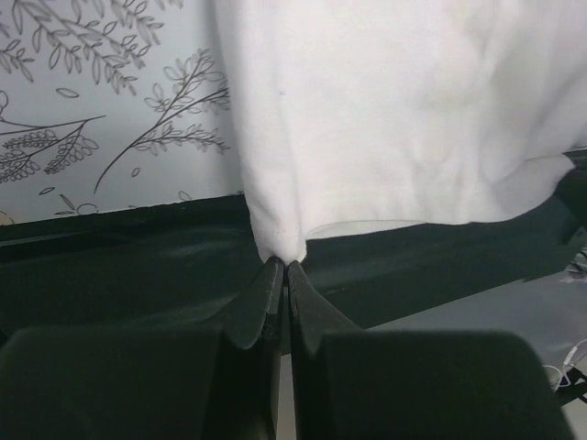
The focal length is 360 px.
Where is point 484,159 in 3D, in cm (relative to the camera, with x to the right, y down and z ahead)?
(10.8, -3.4, 19.4)

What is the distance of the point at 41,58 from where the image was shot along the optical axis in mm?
103

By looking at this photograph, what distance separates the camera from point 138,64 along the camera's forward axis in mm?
114

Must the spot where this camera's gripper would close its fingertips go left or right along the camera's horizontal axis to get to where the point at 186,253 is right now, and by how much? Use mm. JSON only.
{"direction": "left", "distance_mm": 45}

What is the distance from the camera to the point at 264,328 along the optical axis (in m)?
0.078

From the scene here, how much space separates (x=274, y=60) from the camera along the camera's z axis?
0.125m

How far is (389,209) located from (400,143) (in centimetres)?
3.5

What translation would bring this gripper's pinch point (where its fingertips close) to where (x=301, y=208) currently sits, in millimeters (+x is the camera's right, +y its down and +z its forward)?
(8, -25, 13)

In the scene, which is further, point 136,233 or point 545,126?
point 545,126

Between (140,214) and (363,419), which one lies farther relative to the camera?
(140,214)

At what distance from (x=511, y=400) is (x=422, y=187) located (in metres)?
0.170

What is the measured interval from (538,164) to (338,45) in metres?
0.152

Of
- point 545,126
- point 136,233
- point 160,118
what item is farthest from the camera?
point 545,126

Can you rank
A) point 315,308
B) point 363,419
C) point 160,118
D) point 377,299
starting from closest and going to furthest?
1. point 363,419
2. point 315,308
3. point 160,118
4. point 377,299

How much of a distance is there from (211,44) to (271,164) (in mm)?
46

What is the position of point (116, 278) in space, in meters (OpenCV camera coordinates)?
(-0.076, 0.025, 0.160)

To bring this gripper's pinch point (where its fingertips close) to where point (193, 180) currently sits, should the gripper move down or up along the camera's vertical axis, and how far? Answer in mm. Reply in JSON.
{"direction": "up", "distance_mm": 35}

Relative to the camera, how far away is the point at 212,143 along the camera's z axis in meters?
0.139

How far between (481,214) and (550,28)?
97mm

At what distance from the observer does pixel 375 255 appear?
22.6 centimetres

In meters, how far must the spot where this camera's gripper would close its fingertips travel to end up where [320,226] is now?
0.036

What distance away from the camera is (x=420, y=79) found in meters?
0.154

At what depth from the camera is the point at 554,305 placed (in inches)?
16.86

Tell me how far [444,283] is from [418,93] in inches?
6.93

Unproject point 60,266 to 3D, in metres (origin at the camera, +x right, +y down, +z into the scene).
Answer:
(-0.092, 0.018, 0.145)

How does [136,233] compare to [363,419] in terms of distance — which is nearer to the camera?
[363,419]

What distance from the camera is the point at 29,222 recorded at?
130mm
